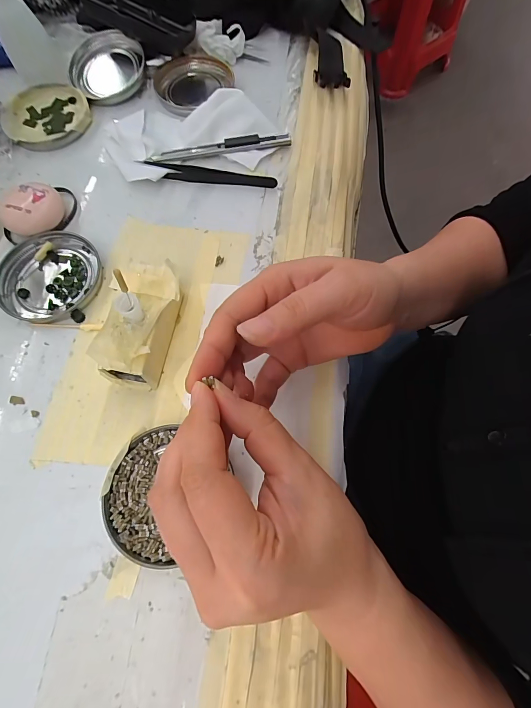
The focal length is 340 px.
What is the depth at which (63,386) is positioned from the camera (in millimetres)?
242

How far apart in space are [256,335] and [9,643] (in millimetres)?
224

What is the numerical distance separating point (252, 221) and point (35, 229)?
0.176 meters

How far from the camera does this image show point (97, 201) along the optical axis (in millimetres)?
300

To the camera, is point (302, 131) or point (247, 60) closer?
point (302, 131)

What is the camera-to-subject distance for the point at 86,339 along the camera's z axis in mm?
253

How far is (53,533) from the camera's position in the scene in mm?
211

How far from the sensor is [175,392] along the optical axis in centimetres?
23.8

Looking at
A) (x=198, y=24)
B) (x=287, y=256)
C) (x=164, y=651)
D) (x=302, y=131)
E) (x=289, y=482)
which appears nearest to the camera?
(x=289, y=482)

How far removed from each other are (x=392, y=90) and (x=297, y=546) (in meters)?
1.915

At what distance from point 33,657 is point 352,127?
0.461m

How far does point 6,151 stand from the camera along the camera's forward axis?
12.26 inches

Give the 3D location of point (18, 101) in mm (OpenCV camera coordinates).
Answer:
(-244, -249, 335)

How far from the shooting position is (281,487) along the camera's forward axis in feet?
0.482

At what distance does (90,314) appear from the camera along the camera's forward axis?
0.856 ft

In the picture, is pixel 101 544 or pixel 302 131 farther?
pixel 302 131

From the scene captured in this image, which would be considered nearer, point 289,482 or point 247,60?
point 289,482

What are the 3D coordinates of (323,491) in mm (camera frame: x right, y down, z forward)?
(26, 61, 151)

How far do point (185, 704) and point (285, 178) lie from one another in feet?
1.211

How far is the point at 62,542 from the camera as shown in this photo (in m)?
0.209

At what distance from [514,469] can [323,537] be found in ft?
0.347

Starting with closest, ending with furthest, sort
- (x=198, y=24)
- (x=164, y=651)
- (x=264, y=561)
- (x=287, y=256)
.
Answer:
(x=264, y=561), (x=164, y=651), (x=287, y=256), (x=198, y=24)

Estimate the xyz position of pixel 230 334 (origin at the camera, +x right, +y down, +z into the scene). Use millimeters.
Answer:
(-18, -10, 175)
